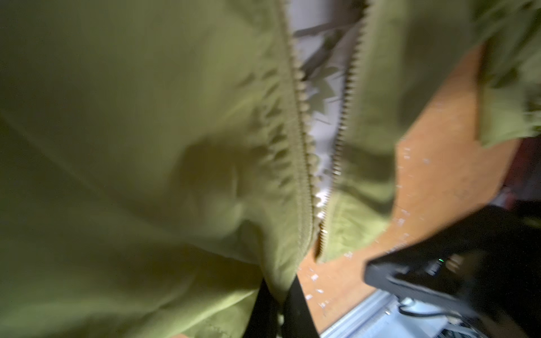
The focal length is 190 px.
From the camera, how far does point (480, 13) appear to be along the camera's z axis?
0.151 m

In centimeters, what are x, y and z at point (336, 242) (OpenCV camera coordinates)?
(5.8, 6.7, 19.4)

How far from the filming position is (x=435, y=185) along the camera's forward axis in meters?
0.291

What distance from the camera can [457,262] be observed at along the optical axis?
0.100 meters

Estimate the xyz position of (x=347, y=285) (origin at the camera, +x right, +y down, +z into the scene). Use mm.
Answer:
(96, 150, 270)

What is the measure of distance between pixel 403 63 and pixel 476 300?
0.136m

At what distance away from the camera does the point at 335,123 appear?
0.393ft

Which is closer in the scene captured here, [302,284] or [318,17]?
[318,17]

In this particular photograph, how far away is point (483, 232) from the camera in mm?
100

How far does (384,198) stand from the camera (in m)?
0.147

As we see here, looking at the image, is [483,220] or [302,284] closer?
[483,220]

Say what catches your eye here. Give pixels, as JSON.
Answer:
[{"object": "zipper", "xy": [305, 145]}]

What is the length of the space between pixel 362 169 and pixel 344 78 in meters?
0.057

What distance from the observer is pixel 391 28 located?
0.348 feet

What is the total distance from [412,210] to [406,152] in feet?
0.351

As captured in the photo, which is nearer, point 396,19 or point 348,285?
point 396,19

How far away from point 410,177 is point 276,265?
0.812 feet

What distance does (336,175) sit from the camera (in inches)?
5.45
